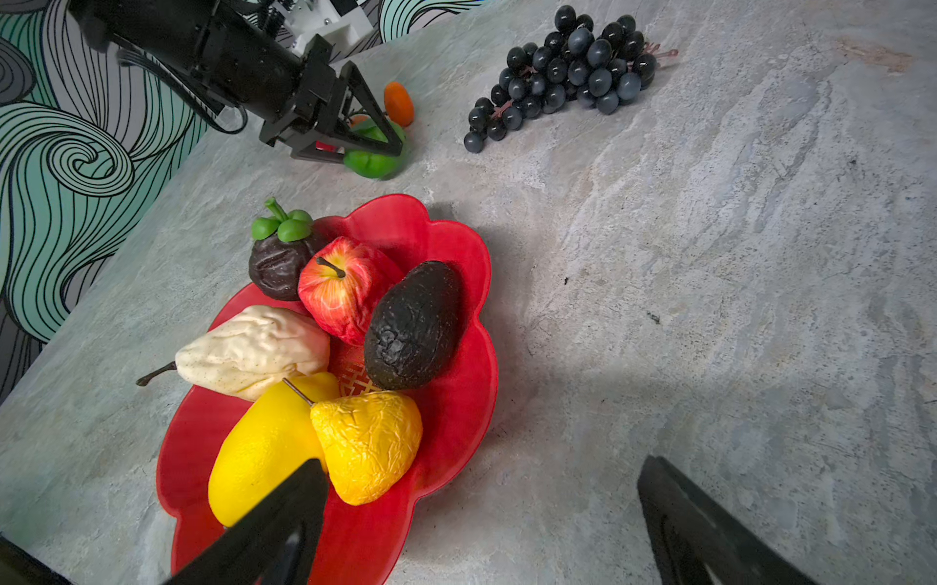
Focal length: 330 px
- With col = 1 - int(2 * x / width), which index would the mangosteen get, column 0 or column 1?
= column 1
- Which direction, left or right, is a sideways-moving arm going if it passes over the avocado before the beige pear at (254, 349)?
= left
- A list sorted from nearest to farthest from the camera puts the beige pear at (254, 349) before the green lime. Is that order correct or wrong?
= correct
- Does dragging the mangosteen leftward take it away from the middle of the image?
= yes
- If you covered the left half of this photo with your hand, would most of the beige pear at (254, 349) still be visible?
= no
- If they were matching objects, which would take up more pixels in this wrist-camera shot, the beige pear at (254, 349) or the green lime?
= the beige pear
